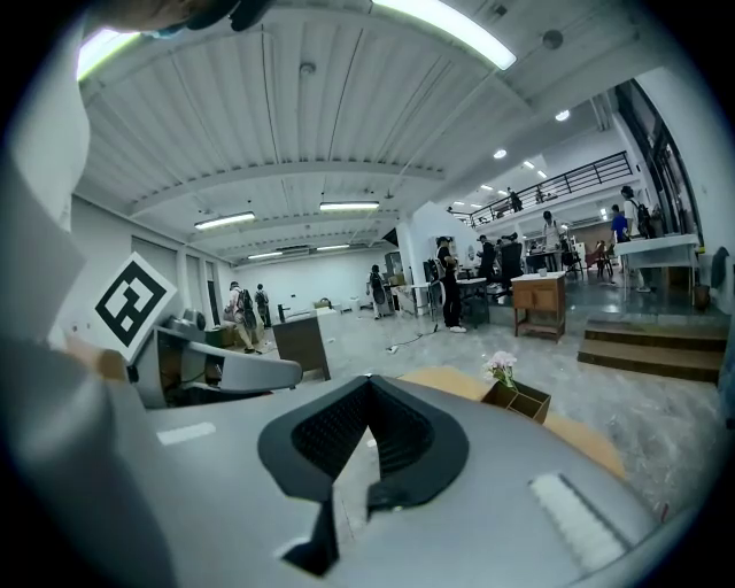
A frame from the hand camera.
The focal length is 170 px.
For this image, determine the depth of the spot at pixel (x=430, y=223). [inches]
I'd say 184.7 in.
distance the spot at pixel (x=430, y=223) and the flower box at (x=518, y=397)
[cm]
It's about 505.1 cm.
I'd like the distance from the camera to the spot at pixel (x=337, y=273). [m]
I'd estimate 4.887 m.
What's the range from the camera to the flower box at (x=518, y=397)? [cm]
Close to 39.4 cm.
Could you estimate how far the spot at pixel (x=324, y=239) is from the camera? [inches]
Depth: 185.0 in.
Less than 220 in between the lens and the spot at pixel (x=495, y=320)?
Yes.
